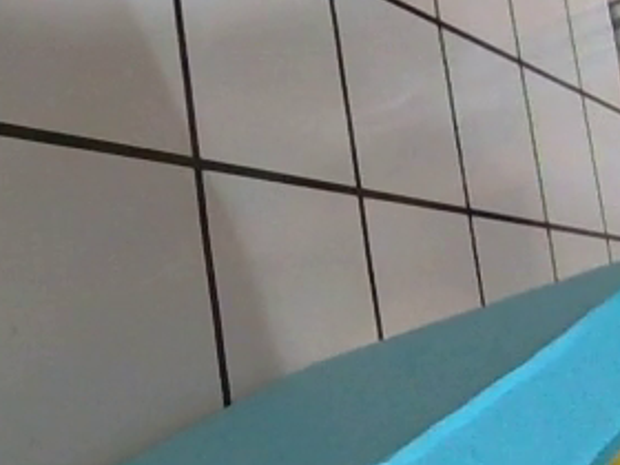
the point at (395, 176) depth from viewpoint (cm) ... 40.8
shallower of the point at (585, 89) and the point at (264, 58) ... point at (264, 58)
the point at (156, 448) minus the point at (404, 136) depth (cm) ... -17.8
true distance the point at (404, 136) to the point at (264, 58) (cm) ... 10.1
